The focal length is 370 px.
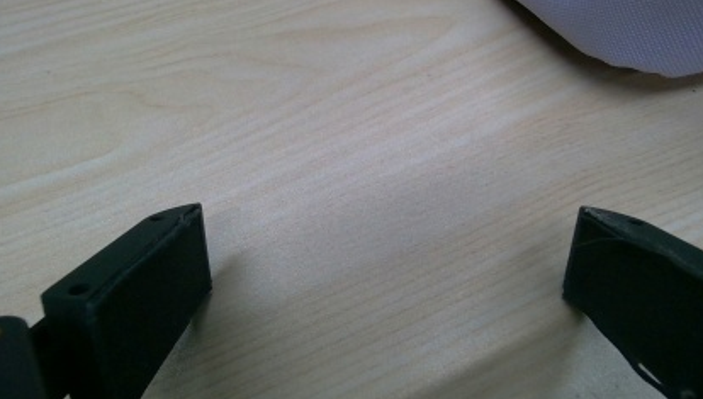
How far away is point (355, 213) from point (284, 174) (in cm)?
2.6

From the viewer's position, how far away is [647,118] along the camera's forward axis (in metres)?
0.12

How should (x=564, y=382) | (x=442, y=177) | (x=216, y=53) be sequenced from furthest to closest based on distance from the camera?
(x=216, y=53)
(x=442, y=177)
(x=564, y=382)

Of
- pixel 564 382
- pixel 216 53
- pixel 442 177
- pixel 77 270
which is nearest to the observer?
pixel 77 270

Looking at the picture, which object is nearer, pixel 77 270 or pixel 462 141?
pixel 77 270

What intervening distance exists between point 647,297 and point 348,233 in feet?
0.23

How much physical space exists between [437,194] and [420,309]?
0.115ft

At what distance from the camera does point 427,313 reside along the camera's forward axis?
0.10 m

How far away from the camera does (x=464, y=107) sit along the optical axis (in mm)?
127

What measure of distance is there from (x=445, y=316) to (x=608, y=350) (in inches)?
1.65

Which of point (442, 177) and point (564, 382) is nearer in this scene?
point (564, 382)

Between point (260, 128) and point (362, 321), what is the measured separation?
0.07 metres

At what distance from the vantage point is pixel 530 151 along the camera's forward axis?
0.12 m

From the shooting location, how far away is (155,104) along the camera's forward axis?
128mm

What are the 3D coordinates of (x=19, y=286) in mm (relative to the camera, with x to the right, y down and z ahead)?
(-92, 24, 102)

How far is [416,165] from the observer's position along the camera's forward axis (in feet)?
0.38

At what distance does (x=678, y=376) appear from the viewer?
0.06 metres

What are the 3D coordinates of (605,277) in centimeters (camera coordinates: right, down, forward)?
(5.3, 1.6, 7.6)

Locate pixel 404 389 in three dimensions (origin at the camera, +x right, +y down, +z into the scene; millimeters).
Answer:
(13, 47, 90)

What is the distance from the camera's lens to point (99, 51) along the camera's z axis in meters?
0.14

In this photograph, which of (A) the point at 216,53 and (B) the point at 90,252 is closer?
(B) the point at 90,252

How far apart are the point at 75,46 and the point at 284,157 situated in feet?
0.32

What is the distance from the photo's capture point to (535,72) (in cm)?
13.3
